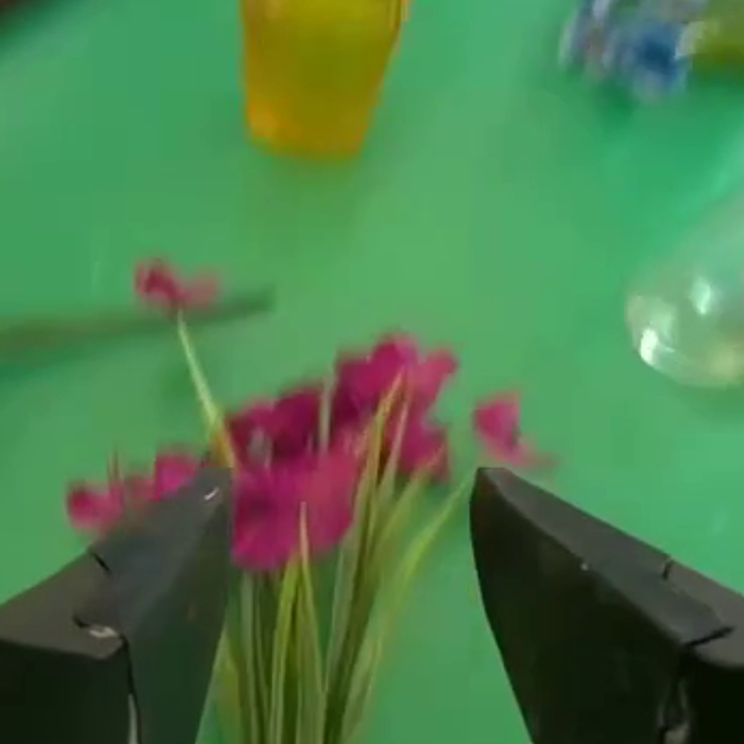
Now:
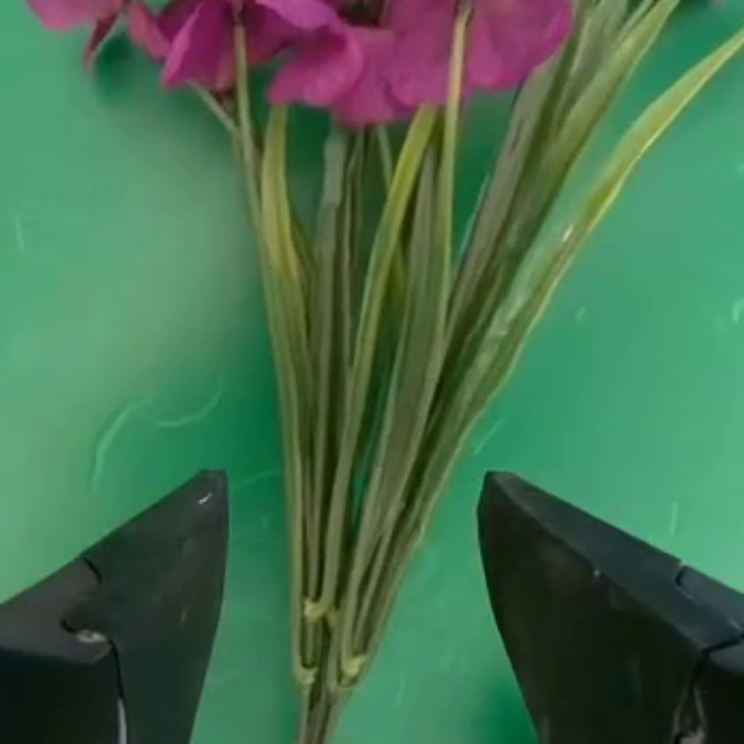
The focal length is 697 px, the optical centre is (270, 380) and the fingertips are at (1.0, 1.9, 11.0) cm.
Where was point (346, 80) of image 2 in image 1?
[249, 542]
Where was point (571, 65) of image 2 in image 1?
[368, 529]
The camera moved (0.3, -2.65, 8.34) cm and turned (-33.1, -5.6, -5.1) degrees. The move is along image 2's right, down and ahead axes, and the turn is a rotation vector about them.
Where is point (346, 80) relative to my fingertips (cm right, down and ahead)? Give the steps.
Same point in image 1: (249, 542)
Lens distortion: too large to triangulate
Estimated depth ≈ 12.6 cm
Right of the camera = (x - centre x) * depth / focal length = (346 - 270) * 12.6 / 697 = 1.4 cm
Down from the camera = (y - centre y) * depth / focal length = (80 - 380) * 12.6 / 697 = -5.4 cm
From the fingertips = (right, down, depth) - fingertips = (1.4, -5.4, 12.6) - (1.0, 1.9, 11.0) = (0.4, -7.3, 1.6) cm
Between the fingers? no
